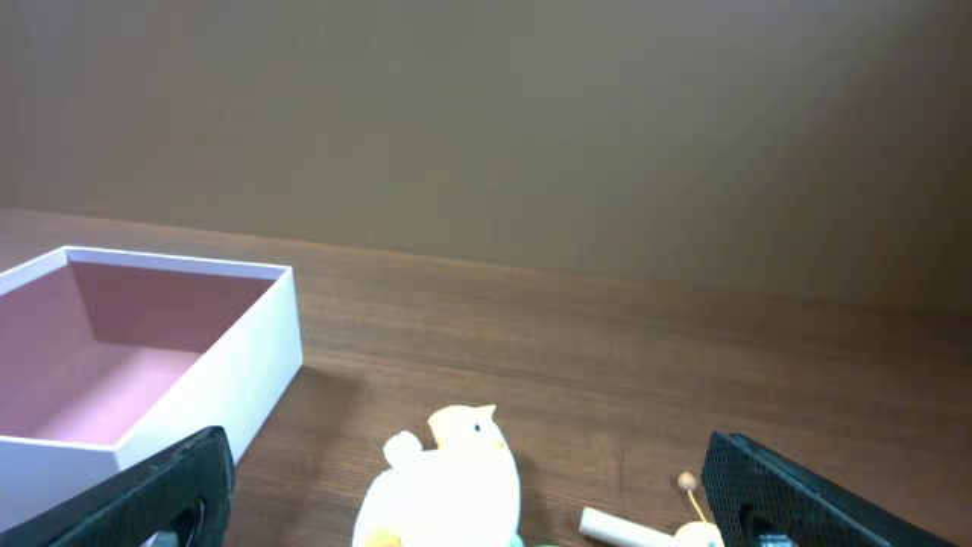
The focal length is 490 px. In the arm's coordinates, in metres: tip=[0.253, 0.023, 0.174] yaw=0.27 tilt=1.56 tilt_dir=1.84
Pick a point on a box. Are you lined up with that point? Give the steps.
Box: pixel (149, 339)
Going straight down, the gripper lands: below the image
Error right in the image ≈ -0.276 m
Error up in the image ≈ 0.283 m
Image right, in the arm's axes = (cos(yaw), sin(yaw)) = (cos(0.27), sin(0.27)) = (0.964, 0.267)
Image up, in the arm's axes = (-sin(yaw), cos(yaw)) = (-0.267, 0.964)
Move = error right × image right + error up × image up = -0.276 × (0.964, 0.267) + 0.283 × (-0.267, 0.964) = (-0.342, 0.199) m
Goal = tip + move = (0.253, 0.023) + (-0.342, 0.199) = (-0.089, 0.222) m
Distance to move = √((-0.342)² + 0.199²) = 0.396 m
Lined up (within 0.02 m)? 0.396 ≥ 0.02, so no
